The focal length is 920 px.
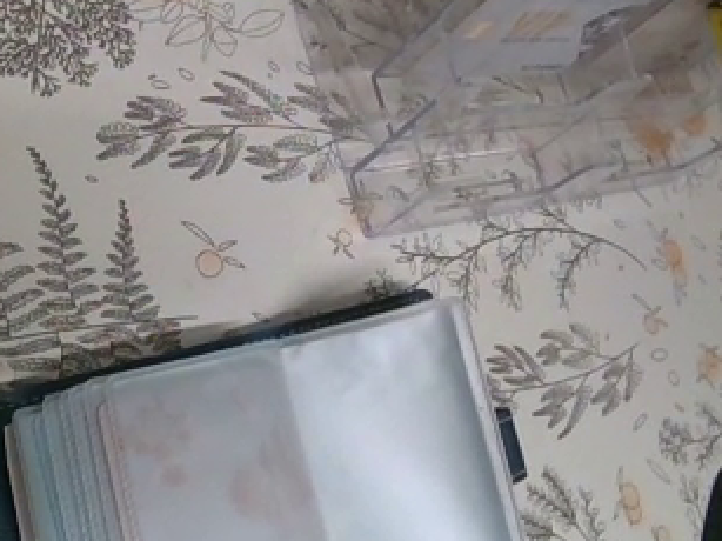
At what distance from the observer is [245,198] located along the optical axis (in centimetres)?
26.9

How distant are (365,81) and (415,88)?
22 millimetres

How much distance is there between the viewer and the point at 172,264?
9.71 inches

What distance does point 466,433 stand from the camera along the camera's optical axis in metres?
0.279

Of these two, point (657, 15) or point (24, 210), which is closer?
point (24, 210)

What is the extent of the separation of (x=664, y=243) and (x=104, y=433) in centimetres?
28.3

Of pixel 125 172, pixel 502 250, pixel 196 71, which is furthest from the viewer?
pixel 502 250

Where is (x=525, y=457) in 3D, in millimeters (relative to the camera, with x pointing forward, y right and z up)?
(320, 53, -61)

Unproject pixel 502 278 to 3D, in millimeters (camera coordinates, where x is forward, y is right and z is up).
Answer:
(336, 49, -2)

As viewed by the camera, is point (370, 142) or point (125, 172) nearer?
point (125, 172)

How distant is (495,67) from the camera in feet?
1.007

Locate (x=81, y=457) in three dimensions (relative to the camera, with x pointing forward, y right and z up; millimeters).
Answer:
(203, -62, -42)

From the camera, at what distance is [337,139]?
30.0 cm

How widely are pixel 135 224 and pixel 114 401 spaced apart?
0.173 feet

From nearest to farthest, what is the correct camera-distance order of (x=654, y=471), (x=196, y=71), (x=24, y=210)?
1. (x=24, y=210)
2. (x=196, y=71)
3. (x=654, y=471)

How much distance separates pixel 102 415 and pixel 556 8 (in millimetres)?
180

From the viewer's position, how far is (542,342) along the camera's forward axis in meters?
0.342

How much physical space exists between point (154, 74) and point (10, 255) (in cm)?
7.2

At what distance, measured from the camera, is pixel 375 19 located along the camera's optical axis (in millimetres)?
328

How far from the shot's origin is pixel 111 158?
242 millimetres

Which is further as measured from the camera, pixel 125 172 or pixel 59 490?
pixel 125 172

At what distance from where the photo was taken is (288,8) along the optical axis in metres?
0.301

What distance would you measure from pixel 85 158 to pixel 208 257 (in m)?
0.044
